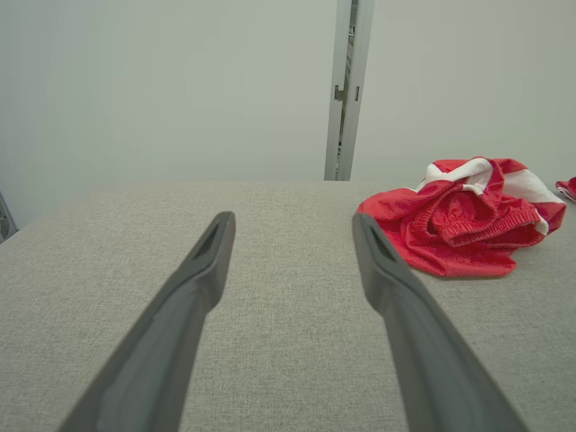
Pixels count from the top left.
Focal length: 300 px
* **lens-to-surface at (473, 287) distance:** 29 cm.
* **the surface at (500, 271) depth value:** 30 cm.
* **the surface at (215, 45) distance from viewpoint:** 67 cm.
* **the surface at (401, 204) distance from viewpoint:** 33 cm.
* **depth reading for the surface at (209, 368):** 22 cm.
